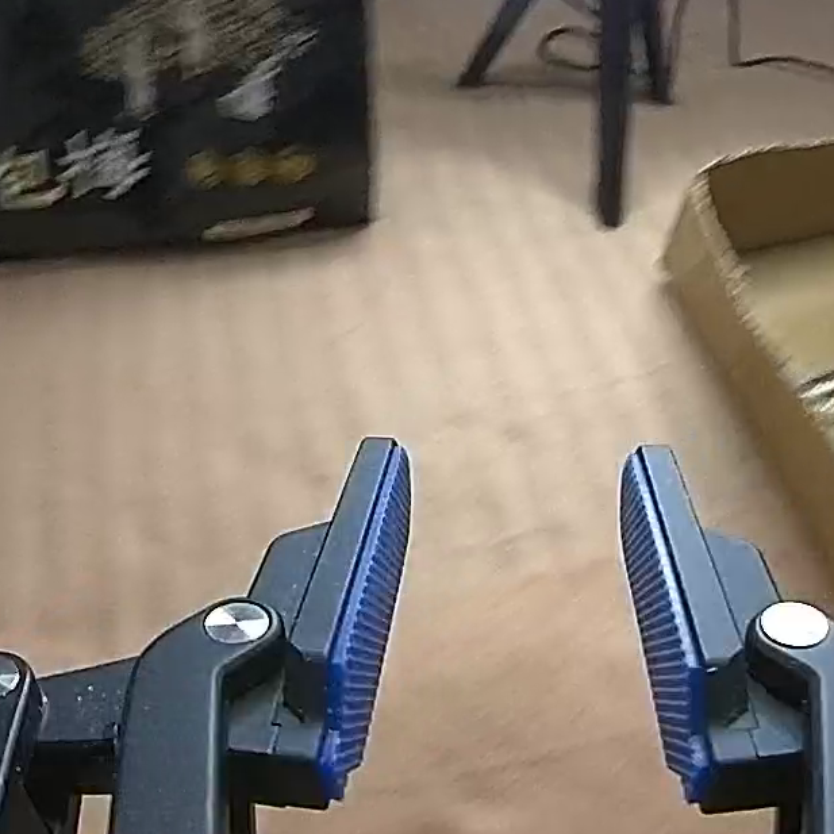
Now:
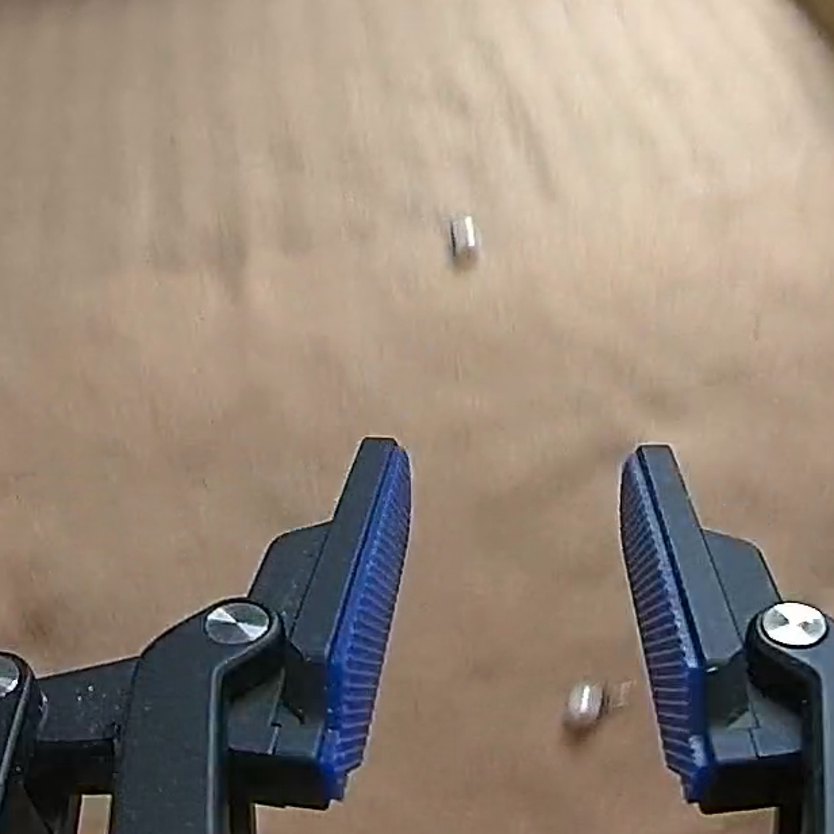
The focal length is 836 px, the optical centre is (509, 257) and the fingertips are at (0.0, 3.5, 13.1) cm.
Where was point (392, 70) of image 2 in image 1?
[253, 427]
